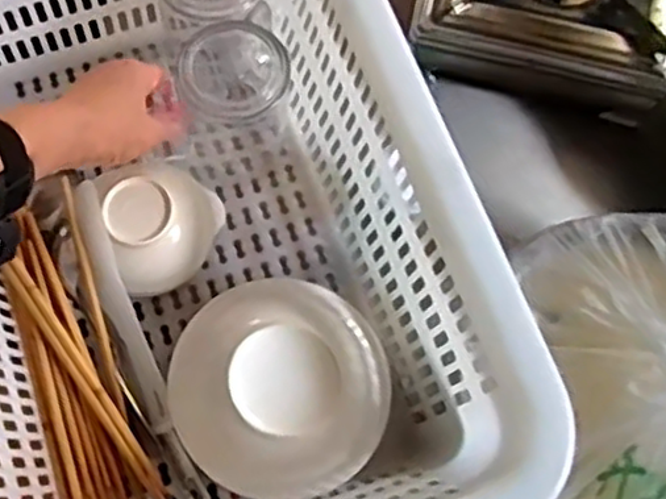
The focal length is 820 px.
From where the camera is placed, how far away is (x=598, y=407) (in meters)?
0.54

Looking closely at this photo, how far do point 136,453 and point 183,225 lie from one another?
0.17m

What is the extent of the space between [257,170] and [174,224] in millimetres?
101

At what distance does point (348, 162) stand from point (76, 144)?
0.23 meters

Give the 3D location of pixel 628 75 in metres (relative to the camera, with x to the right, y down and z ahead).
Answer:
(0.229, -0.139, 0.694)

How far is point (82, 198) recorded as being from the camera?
2.036 feet

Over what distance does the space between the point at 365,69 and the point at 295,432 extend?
247 millimetres

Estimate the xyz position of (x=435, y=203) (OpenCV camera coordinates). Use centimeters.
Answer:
(6.2, -2.9, 53.4)

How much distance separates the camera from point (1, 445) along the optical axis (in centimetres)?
52.4

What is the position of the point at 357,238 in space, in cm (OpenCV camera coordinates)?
(1.6, -0.9, 64.5)

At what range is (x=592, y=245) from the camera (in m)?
0.61

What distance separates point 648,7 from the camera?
0.70 metres

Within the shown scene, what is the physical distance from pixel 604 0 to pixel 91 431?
530 mm

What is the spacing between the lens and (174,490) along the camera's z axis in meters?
0.60

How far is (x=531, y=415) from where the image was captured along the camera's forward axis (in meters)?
0.48

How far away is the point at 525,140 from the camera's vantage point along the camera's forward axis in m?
0.74

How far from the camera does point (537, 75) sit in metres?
0.72
